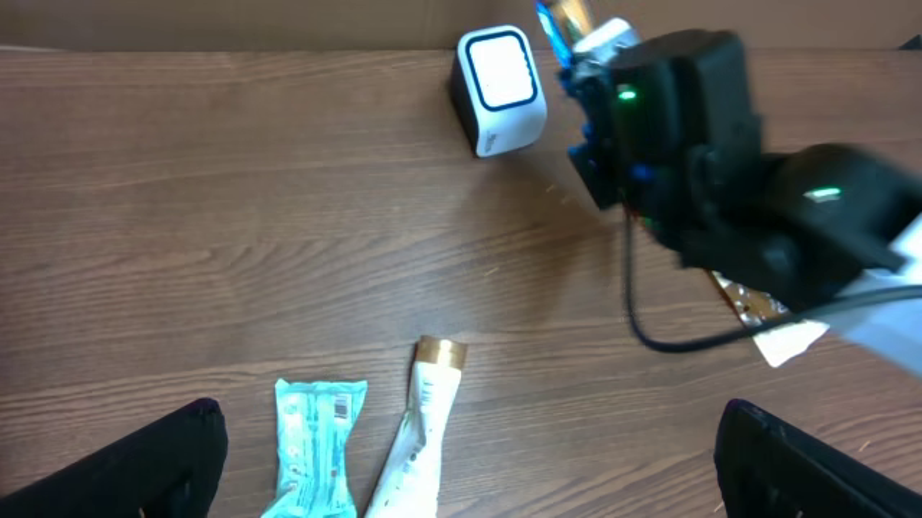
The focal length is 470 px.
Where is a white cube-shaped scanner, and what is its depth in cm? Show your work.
Location: (497, 95)
Edges: (479, 30), (513, 149)
Apparent span = √((513 - 479)² + (149 - 30)²) = 124 px
Actual span ≈ 13.9 cm
Depth = focal length × actual span / apparent span = 470 × 13.9 / 124 = 52.7 cm
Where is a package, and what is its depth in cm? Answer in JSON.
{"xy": [319, 407], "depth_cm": 43.9}
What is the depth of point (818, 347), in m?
0.581
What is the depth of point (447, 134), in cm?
58.3
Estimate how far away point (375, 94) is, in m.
0.583
